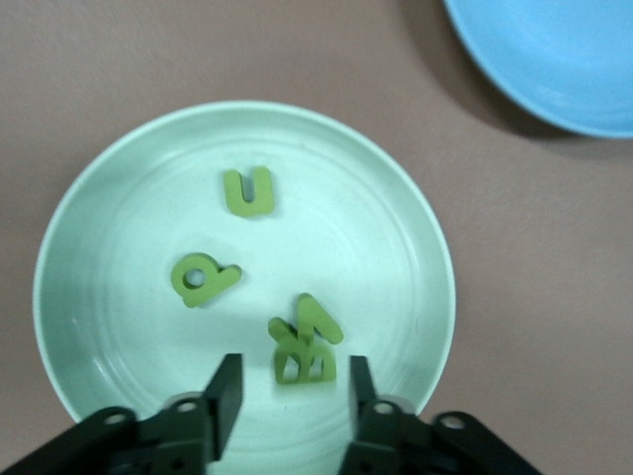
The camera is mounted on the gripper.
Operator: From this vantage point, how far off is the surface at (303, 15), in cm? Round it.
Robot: 19 cm
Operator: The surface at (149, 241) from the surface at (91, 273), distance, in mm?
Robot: 31 mm
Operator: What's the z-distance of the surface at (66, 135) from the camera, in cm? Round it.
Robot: 19 cm
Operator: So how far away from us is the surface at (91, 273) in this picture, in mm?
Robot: 186 mm
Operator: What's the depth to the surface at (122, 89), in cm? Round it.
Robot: 19 cm
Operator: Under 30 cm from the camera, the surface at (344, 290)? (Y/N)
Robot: Y
